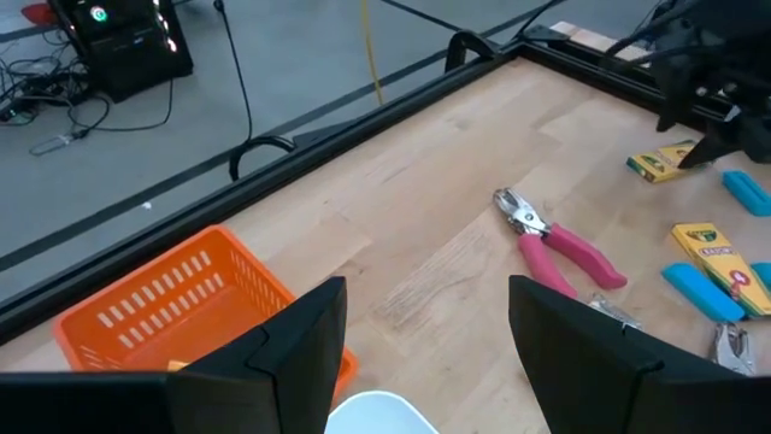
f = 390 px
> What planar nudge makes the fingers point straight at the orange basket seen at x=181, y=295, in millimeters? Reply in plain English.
For the TCP to aim directly at the orange basket seen at x=181, y=295, the required in-plane correction is 161 millimeters left and 91 millimeters down.
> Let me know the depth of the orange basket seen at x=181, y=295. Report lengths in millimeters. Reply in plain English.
The orange basket seen at x=181, y=295 is at a depth of 281 millimeters.
